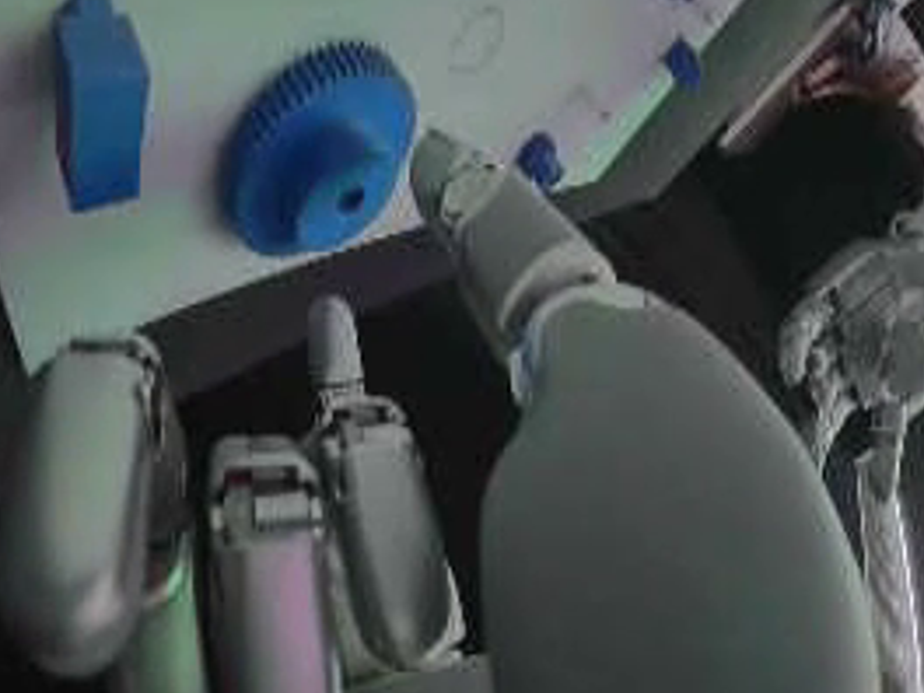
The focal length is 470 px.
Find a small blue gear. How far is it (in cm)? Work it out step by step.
Pixel: (316, 155)
Edges: (240, 232), (398, 73)
Size in pixels = sqrt((398 - 240)**2 + (232 - 73)**2) = 224 px
Physical size ~ 5.5 cm
Distance from the camera = focal length * physical size / size in pixels = 470 * 5.5 / 224 = 11.5 cm
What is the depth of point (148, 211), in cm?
10.1
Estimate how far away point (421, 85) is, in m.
0.143
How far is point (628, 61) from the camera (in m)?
0.228
